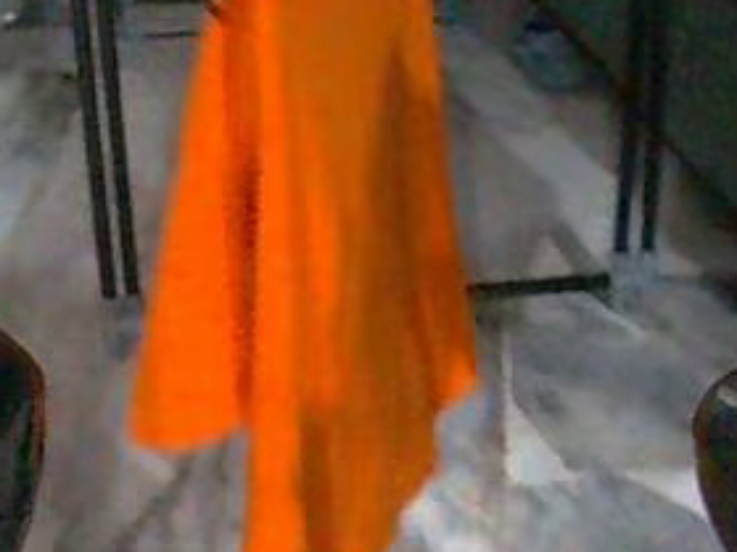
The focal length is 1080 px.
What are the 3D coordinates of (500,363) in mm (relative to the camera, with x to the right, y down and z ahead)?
(138, 92, 1130)

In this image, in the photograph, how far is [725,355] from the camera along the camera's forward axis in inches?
46.54

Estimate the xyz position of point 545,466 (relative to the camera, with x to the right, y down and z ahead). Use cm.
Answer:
(16.9, 18.4, 103.0)

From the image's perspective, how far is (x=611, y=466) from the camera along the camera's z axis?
1.040m

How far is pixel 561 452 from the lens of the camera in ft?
3.425

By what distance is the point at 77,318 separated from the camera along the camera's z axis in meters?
1.123

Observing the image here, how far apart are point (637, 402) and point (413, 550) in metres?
0.314

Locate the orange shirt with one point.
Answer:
(323, 202)

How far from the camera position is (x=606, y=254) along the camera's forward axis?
4.213ft

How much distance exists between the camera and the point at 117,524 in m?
0.934

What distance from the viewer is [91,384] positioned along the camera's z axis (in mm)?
1053

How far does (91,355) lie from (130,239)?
5.23 inches

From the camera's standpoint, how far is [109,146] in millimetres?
1018

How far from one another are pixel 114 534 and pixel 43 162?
22.64 inches
